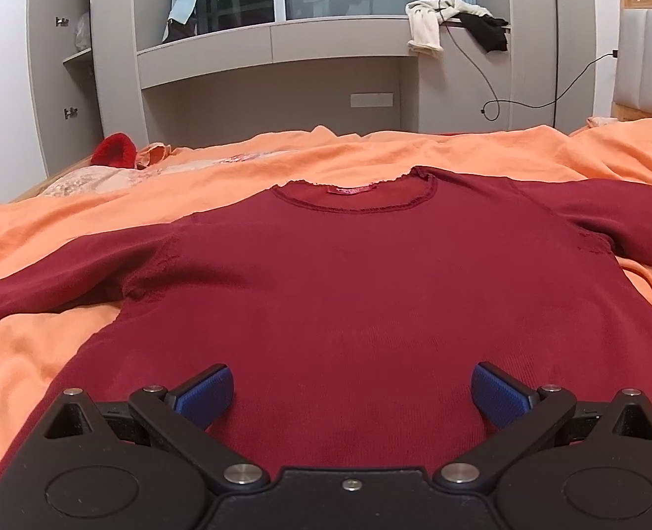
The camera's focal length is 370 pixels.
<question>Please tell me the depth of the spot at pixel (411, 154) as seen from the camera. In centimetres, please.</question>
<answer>55.7</answer>
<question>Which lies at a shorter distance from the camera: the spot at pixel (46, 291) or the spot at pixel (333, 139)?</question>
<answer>spot at pixel (46, 291)</answer>
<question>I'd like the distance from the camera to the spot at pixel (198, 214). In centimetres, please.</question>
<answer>39.8</answer>
